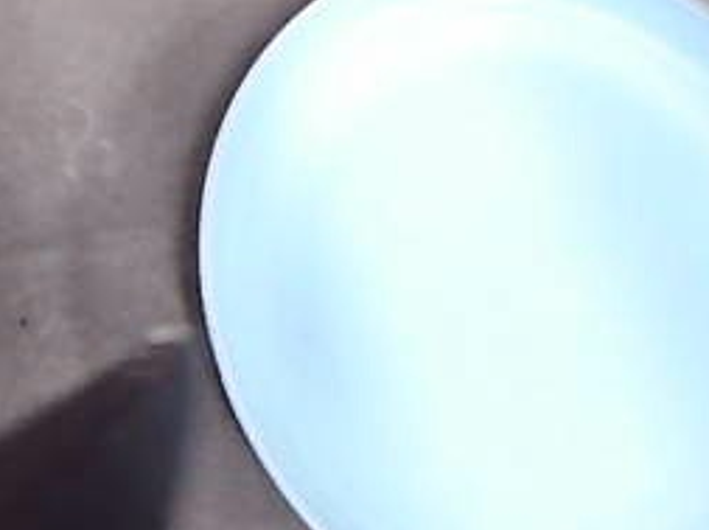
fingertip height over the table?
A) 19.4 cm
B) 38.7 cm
A

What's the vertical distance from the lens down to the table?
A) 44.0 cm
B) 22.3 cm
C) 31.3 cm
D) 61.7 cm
C

